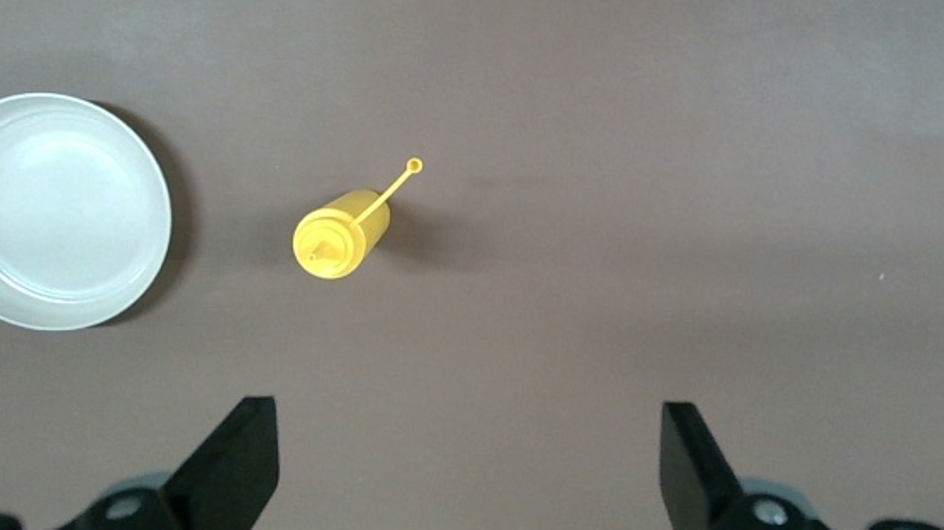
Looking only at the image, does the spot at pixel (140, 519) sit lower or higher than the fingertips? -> Lower.
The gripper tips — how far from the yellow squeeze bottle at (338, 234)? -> ~28.9 centimetres.
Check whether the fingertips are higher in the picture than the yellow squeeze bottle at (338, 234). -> No.
